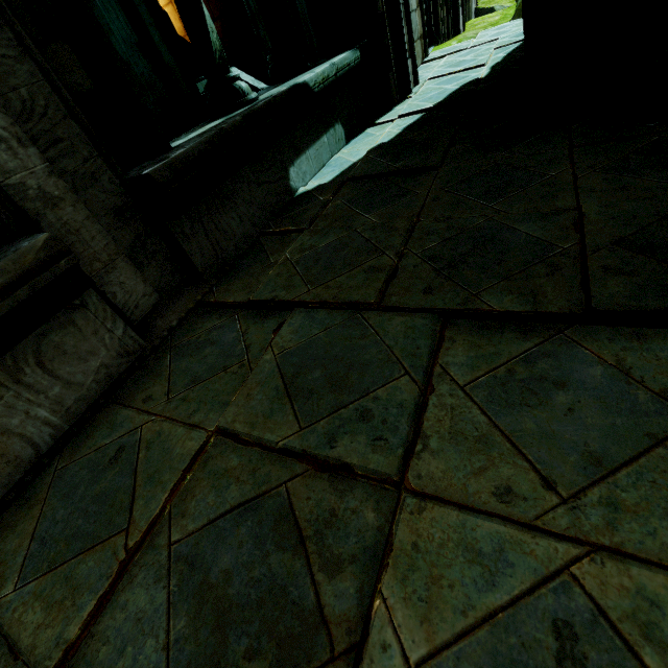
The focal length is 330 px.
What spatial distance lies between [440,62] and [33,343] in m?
6.89

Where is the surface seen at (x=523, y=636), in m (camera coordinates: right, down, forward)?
(0.40, 0.64, 0.71)

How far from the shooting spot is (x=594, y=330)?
1.19 metres

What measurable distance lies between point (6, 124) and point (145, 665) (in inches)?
80.5

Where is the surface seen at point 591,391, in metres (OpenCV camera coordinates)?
(0.80, 0.18, 1.04)

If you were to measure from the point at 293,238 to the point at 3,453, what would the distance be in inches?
74.5

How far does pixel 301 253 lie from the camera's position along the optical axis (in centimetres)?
214

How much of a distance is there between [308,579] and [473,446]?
0.61 meters

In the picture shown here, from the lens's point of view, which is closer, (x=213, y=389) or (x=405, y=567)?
(x=405, y=567)

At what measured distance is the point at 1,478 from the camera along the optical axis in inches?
54.6

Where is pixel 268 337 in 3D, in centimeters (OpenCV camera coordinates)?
(-34, 2, 174)

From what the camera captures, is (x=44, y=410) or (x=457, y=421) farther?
(x=44, y=410)

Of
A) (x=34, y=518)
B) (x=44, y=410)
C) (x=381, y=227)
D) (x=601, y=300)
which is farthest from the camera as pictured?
(x=381, y=227)

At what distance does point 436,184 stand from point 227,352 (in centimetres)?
181

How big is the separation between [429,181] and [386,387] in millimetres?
1835

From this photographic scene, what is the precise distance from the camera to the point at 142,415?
1.57 m

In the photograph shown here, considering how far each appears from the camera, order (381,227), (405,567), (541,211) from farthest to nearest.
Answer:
(381,227) → (541,211) → (405,567)

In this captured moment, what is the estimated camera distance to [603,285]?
4.03 feet

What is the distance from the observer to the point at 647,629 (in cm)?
66

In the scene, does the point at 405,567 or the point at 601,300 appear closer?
the point at 405,567

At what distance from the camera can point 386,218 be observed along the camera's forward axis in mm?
2180

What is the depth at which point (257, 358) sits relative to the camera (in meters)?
1.65

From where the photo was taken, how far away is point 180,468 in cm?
129
